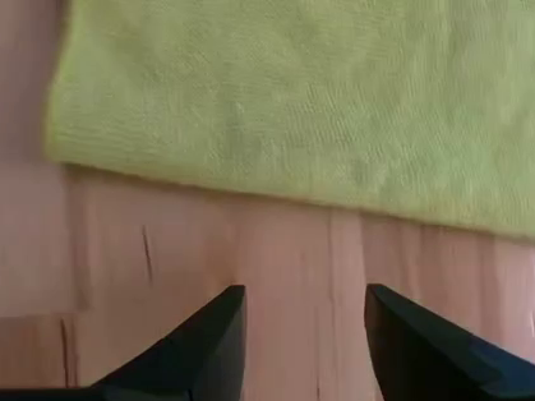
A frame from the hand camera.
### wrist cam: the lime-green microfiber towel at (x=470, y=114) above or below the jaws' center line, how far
1.7 in up.

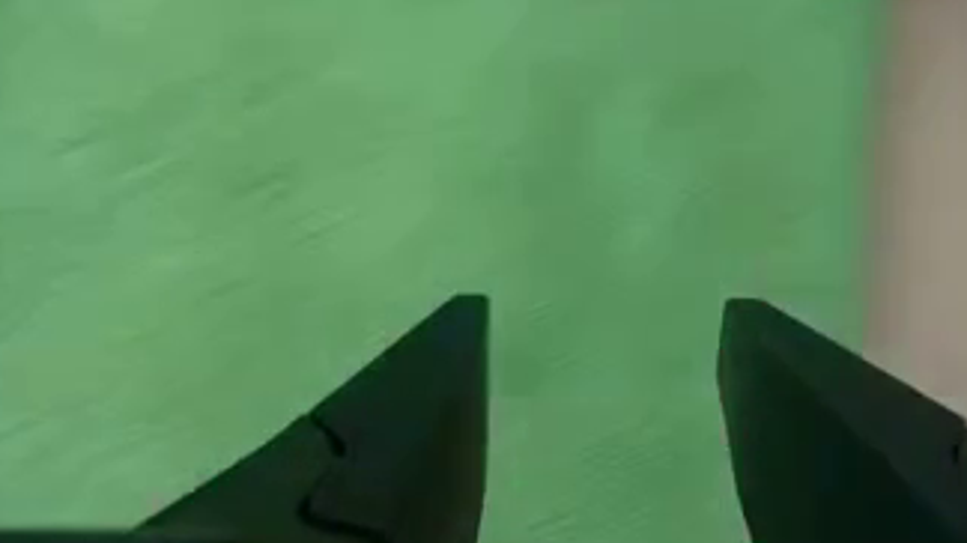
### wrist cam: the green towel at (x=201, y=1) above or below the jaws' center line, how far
1.1 in up.

